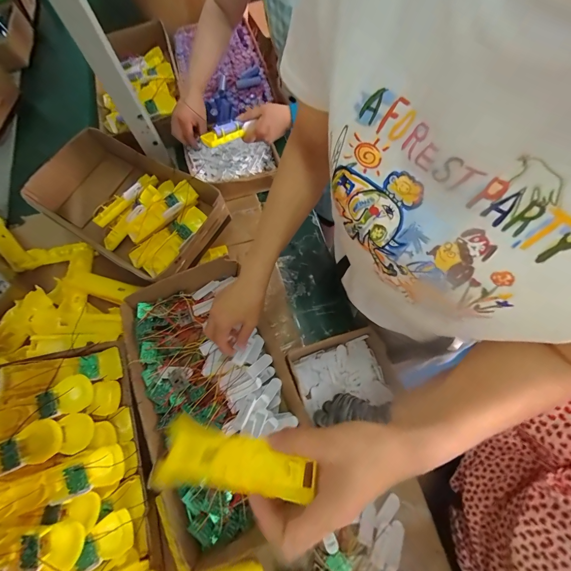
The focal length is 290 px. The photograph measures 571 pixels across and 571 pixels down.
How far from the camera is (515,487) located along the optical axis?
1.417 feet

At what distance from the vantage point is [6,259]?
0.61 metres

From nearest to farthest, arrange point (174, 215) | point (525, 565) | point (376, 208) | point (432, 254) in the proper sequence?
point (432, 254) < point (376, 208) < point (525, 565) < point (174, 215)

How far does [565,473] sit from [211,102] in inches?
36.05

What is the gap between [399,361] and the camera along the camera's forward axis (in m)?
0.54

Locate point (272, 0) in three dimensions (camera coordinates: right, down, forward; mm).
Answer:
(-23, -519, 531)

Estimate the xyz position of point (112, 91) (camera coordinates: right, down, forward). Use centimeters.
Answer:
(-30.8, -34.6, 51.9)

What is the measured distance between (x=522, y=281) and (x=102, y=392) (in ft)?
1.76

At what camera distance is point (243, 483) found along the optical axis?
26.2 cm

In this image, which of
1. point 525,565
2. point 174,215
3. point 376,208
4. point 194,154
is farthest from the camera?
point 194,154

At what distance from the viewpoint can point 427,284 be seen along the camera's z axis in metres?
0.24

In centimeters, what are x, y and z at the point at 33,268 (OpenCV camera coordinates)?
(-53.4, -3.6, 61.7)

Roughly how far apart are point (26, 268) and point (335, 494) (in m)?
0.73

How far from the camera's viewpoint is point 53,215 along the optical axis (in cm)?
65.2

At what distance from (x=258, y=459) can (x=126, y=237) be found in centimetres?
53.1

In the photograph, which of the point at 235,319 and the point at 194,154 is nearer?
the point at 235,319

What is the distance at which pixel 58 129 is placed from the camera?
0.96 m

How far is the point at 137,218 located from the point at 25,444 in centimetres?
40.2

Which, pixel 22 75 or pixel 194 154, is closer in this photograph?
pixel 194 154

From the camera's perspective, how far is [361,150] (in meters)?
0.24

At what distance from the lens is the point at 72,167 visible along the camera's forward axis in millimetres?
639

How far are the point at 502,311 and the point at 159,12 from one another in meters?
1.06

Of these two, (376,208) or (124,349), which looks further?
(124,349)
